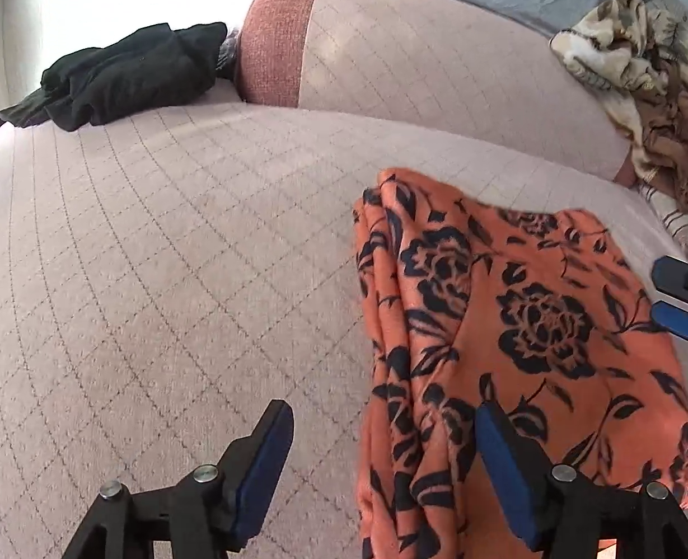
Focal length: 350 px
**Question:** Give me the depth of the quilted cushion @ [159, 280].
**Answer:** 7.1in

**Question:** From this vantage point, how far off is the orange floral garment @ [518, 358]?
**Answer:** 5.6in

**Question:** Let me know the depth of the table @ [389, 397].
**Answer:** I don't see the table anywhere in the frame.

